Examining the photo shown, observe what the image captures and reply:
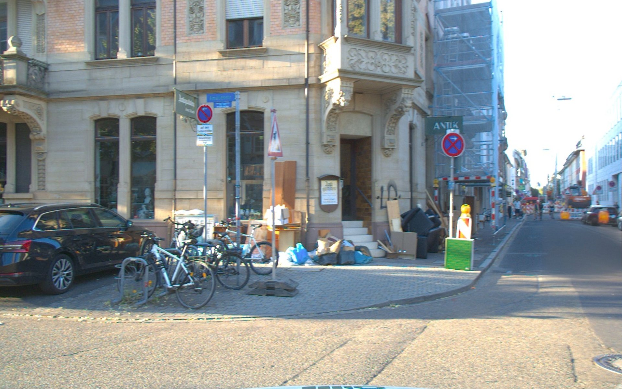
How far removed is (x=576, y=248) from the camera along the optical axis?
18.0 meters

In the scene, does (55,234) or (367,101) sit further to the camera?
(367,101)

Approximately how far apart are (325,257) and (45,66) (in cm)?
1034

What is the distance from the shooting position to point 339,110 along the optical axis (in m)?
13.7

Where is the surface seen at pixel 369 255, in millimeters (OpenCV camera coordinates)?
(1382, 1591, 13510)

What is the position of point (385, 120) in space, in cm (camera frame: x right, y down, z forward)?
(195, -192, 1484)

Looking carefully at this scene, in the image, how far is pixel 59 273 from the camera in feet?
29.1

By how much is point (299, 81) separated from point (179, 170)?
417cm

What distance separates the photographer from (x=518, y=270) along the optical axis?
12.9 metres

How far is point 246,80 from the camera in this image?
1439cm

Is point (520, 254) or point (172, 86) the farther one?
point (520, 254)

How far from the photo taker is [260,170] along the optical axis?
14.4 meters

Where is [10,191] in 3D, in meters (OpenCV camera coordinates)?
(-9.43, -0.01, 16.17)

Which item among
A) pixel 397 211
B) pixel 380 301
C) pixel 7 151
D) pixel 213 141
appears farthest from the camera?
pixel 7 151

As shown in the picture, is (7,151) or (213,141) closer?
(213,141)

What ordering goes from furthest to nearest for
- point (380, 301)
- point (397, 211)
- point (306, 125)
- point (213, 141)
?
point (397, 211), point (306, 125), point (213, 141), point (380, 301)

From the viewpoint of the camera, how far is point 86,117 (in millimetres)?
15630

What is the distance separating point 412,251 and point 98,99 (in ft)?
32.9

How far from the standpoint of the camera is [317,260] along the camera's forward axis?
13234 mm

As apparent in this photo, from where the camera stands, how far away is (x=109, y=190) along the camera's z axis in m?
16.8

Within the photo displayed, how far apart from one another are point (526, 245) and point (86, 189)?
1572cm

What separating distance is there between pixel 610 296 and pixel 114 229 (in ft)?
30.3

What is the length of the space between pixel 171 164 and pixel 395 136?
6454 mm
